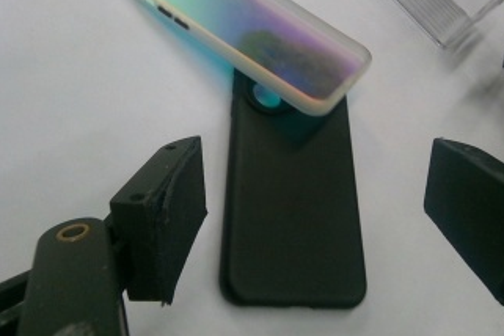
Input: The black phone case at column 291, row 245 length (cm)?
Output: 10.6
Input: Which one's further back, the iridescent phone case at column 295, row 55 or the black phone case at column 291, row 245?
Output: iridescent phone case
Input: What is the Euclidean distance between the black phone case at column 291, row 245 and the iridescent phone case at column 295, row 55 (cm)?
Output: 12.3
